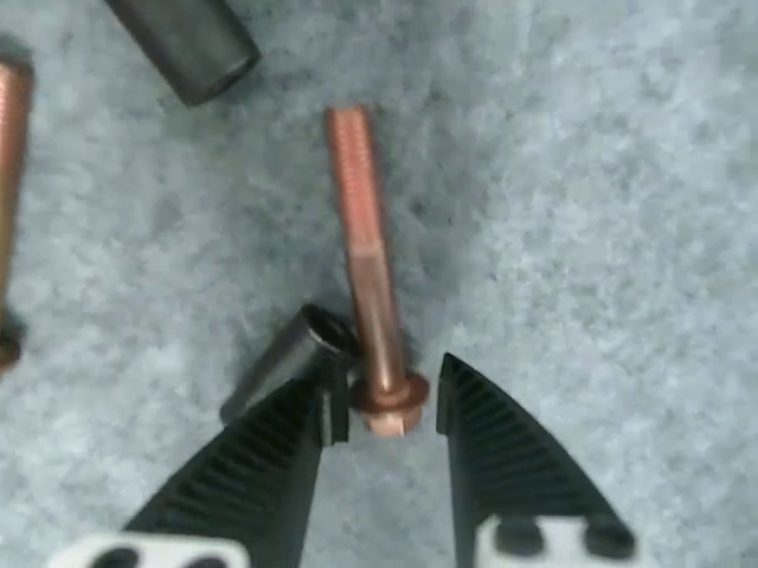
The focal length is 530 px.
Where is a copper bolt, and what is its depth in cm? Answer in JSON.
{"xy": [365, 237], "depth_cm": 11.9}
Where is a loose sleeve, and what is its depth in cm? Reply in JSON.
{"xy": [282, 361], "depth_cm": 11.9}
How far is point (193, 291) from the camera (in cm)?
13.5
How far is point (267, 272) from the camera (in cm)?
13.3
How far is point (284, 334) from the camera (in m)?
0.12
